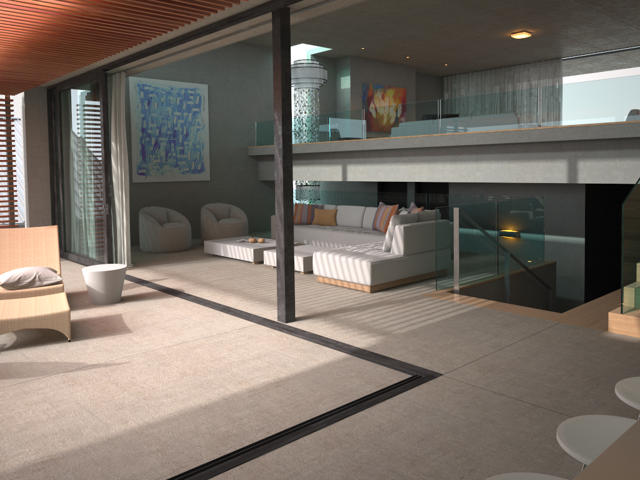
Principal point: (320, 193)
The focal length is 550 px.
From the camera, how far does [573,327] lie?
194 inches

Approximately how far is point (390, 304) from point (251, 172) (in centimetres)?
740

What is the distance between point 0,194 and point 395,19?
32.2 feet

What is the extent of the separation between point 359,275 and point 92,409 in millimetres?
3553

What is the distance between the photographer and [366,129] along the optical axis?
10131 millimetres

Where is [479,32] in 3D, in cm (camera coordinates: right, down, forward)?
(340, -344, 1181)

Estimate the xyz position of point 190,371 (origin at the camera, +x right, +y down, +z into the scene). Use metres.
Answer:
(-0.95, 1.30, 4.04)

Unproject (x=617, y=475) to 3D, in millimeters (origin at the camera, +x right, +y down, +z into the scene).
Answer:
(525, 498, 976)

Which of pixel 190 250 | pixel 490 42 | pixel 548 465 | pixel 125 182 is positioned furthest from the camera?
pixel 490 42

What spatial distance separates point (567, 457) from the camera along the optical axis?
2.74 metres

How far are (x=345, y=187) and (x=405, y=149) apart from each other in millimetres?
3666

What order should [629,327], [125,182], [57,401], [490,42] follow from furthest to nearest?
[490,42] > [125,182] > [629,327] > [57,401]

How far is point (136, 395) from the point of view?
3.63 metres

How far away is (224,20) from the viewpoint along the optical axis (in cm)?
546

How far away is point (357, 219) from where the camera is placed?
981 centimetres

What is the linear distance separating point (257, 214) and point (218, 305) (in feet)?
22.8

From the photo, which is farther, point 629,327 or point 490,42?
point 490,42

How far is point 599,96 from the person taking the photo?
23.3 feet

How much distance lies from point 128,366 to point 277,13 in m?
3.28

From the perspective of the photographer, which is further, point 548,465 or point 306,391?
point 306,391

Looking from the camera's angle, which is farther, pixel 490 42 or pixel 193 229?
pixel 490 42

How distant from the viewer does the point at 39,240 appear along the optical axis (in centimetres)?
655

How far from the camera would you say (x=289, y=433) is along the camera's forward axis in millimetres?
3047
